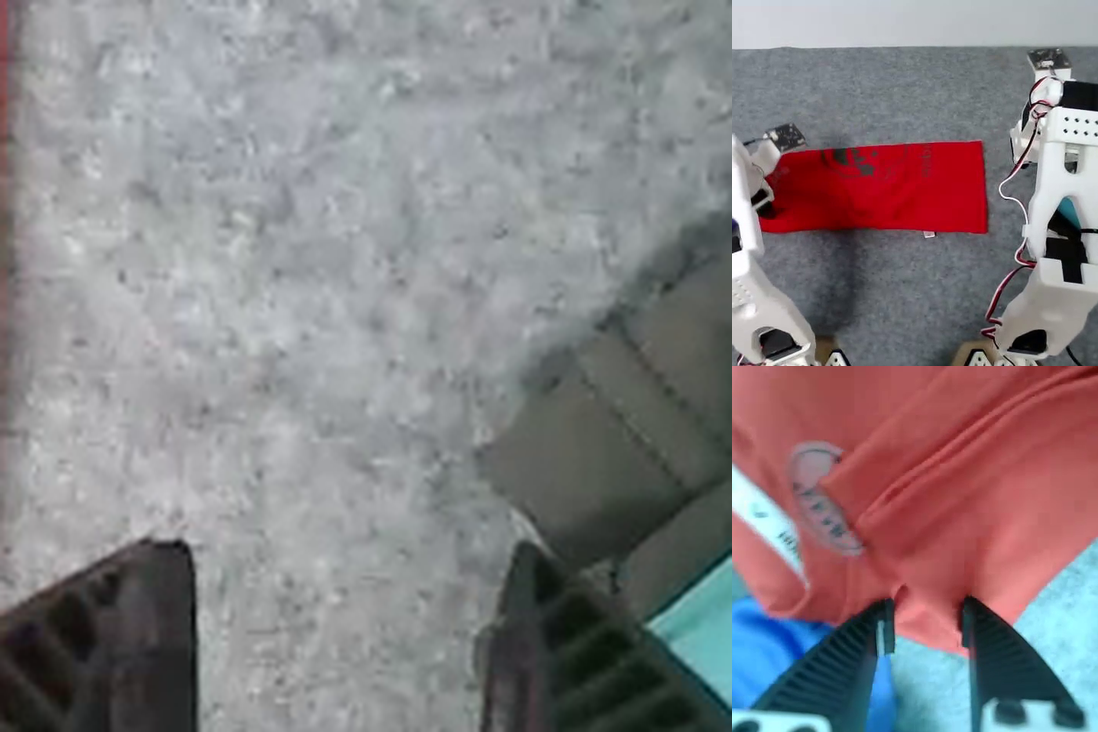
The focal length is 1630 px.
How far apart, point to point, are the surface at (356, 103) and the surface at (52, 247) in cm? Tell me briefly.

Roughly 4.6 centimetres in a straight line.

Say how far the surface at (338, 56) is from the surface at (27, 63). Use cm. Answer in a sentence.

They're about 4.1 centimetres apart.

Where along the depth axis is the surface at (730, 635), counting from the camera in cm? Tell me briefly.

17.6 centimetres from the camera.

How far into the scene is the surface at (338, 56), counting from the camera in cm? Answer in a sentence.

I'd estimate 21.5 centimetres.

